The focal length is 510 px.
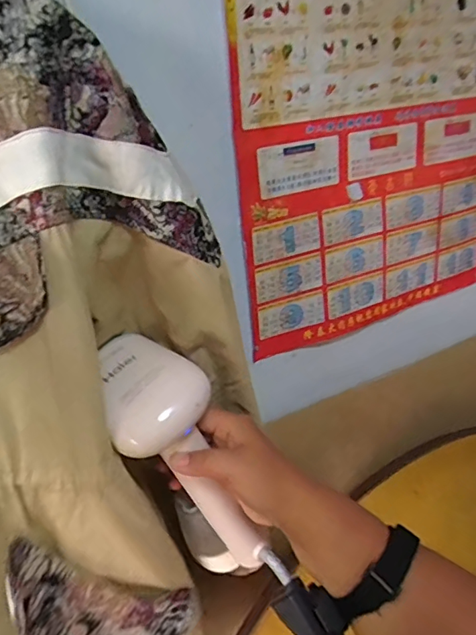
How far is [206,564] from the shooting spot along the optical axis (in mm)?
510

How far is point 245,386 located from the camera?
49.0cm

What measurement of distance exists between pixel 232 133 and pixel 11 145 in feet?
0.772

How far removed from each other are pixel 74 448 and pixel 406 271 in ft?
1.699

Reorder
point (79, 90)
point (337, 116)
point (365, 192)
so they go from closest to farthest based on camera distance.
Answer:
point (79, 90) < point (337, 116) < point (365, 192)

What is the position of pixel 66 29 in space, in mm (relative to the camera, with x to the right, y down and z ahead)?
(-119, -200, 346)

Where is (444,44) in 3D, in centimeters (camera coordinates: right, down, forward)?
(23.5, -31.1, 57.6)

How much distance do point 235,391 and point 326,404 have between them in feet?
0.868

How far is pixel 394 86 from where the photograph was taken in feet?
1.893

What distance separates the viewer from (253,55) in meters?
0.485

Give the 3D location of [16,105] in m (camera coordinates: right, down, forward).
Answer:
(-0.147, -0.140, 0.331)

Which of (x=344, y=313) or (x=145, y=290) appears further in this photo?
(x=344, y=313)

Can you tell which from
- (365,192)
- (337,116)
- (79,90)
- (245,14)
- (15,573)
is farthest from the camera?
(365,192)

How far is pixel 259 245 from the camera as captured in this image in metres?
0.572

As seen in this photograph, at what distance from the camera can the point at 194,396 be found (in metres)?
0.406

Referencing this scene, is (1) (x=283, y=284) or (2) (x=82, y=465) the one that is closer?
(2) (x=82, y=465)

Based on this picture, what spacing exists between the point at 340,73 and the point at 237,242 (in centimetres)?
20.8

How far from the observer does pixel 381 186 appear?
622 mm

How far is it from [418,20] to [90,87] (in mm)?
380

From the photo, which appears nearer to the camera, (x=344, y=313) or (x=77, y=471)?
(x=77, y=471)

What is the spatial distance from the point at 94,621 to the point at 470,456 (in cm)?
56.7

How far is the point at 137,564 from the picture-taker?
0.439 meters

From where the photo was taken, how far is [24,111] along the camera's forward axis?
1.083 ft
